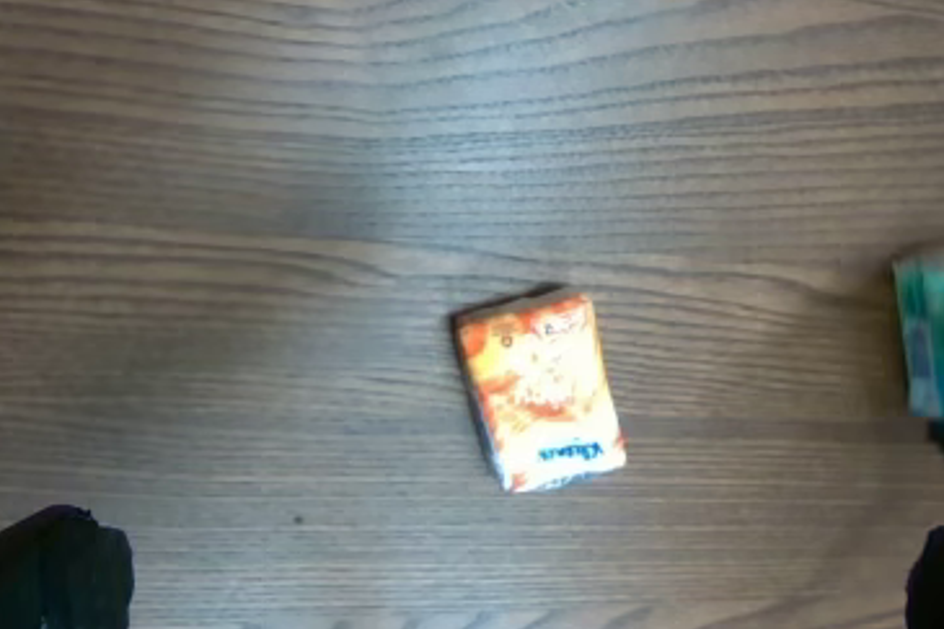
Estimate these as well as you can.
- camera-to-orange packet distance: 325 millimeters
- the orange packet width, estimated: 51 millimeters
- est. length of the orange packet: 78 millimeters
